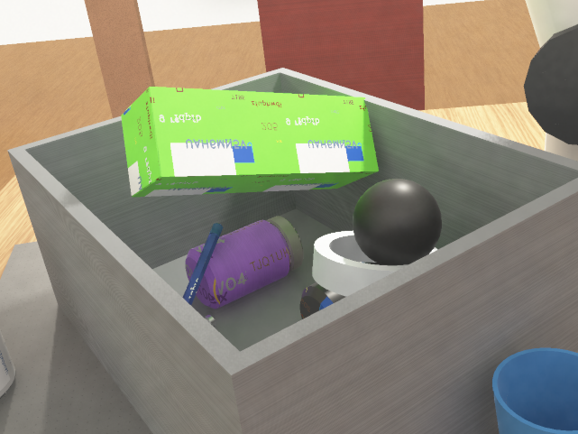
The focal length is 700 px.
Distance of the jar at column 247, row 261 from the lens? [cm] roughly 64.7cm
Distance of the pencil at column 202, row 263 from the lens? [cm] roughly 62.3cm
Distance of the spot at column 451, row 391 from the lens? [cm] roughly 44.1cm
Distance of the spot at column 13, row 296 from the lens? [cm] roughly 73.3cm
Distance of the box at column 244, row 142 from the lens? [cm] roughly 56.8cm
Distance of the spot at column 288, row 35 from the lens? [cm] roughly 182.1cm
